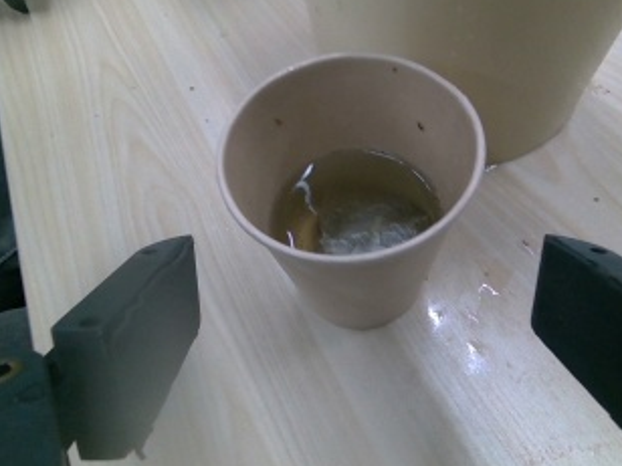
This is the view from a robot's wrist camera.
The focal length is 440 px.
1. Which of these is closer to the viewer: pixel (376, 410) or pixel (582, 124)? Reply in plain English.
That's pixel (376, 410).
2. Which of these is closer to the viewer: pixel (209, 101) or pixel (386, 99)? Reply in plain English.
That's pixel (386, 99).
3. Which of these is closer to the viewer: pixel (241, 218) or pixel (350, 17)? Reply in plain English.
That's pixel (241, 218).
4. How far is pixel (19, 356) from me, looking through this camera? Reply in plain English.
That's 65 mm.
